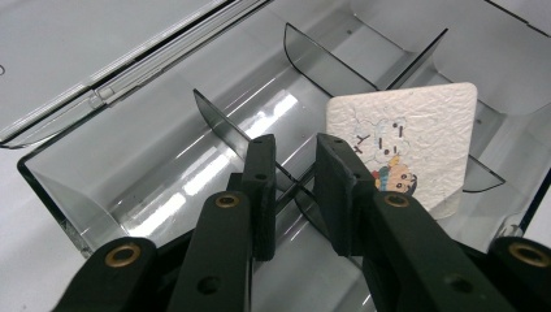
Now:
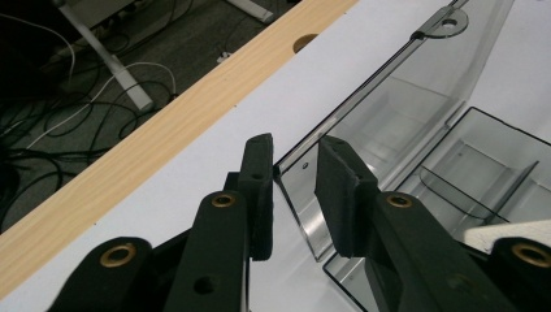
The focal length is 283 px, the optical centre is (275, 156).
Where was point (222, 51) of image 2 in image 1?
out of view
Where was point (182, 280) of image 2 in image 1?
on the gripper
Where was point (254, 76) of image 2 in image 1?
out of view
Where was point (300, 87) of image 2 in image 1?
out of view
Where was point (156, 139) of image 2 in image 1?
out of view
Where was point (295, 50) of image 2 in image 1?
out of view
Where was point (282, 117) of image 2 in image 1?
out of view
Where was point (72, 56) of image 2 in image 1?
out of view
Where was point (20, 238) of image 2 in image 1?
out of view
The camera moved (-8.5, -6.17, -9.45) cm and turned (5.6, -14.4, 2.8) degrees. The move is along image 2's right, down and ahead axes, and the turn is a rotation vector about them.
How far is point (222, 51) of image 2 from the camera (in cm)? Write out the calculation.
Same point in image 1: out of view, so can't triangulate
Depth ≈ 141.2 cm
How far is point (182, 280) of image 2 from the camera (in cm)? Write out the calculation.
Same point in image 1: it moves with the camera, so can't triangulate
Depth ≈ 5.2 cm
